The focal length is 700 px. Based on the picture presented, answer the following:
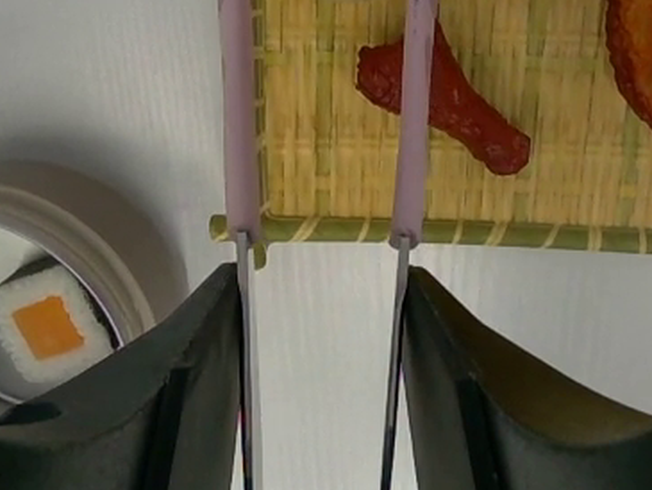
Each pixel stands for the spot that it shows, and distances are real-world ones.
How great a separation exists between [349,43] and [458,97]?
4.1 cm

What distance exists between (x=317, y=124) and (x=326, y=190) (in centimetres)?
2.3

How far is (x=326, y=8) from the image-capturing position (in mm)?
221

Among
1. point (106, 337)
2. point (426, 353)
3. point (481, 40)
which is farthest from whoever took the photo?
point (106, 337)

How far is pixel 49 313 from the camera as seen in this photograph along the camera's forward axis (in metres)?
0.252

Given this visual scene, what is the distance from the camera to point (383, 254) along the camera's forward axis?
10.25 inches

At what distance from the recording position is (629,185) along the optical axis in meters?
0.233

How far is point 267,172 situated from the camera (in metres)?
0.234

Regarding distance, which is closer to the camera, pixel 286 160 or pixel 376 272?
pixel 286 160

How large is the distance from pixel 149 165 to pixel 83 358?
0.243 feet

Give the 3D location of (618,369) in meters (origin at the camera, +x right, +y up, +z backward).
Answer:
(0.111, -0.047, -0.268)

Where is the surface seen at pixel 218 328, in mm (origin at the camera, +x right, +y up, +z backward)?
(-17, -13, -110)

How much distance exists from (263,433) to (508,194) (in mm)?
143

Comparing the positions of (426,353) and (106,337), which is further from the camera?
(106,337)

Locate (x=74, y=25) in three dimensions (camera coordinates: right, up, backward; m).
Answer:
(-0.088, 0.077, -0.239)

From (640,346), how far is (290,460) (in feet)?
0.484

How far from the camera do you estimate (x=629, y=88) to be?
0.678 ft

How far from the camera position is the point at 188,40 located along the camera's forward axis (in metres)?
0.237

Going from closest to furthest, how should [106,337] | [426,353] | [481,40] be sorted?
1. [426,353]
2. [481,40]
3. [106,337]

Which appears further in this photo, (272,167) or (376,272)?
(376,272)

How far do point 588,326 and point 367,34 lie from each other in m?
0.136

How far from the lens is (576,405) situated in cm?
7.7

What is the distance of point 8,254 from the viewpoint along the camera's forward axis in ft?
0.909
